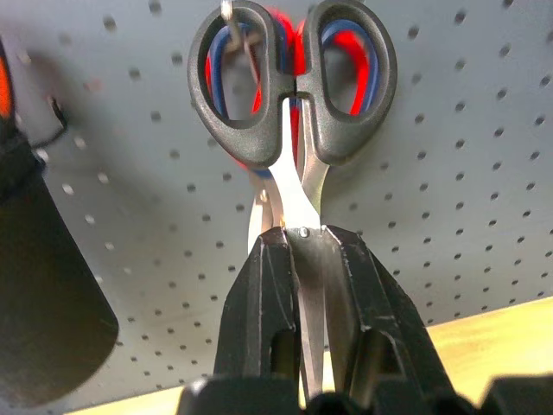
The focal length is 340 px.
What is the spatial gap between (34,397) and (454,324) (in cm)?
31.3

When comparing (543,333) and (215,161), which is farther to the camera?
(543,333)

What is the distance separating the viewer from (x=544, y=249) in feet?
0.85

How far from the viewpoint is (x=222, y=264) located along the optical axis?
0.25 m

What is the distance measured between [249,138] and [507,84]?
0.17m

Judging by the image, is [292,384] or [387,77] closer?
[292,384]

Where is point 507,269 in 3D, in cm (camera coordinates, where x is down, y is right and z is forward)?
(4.8, 18.8, 27.1)

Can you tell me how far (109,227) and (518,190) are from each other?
27.6 cm

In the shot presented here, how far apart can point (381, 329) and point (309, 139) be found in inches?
2.18

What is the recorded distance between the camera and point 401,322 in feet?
0.22

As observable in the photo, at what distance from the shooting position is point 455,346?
11.42 inches

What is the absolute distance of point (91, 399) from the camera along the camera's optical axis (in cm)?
34.5

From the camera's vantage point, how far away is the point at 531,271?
0.897 ft

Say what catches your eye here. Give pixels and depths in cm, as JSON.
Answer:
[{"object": "metal hook", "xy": [229, 13], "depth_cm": 10.6}]

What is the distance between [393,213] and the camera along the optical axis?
23.2 centimetres

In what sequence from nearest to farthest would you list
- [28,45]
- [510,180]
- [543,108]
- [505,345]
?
[28,45]
[543,108]
[510,180]
[505,345]

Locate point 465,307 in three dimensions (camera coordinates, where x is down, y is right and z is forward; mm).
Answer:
(85, 167, 294)

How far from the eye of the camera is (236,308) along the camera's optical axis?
0.233ft
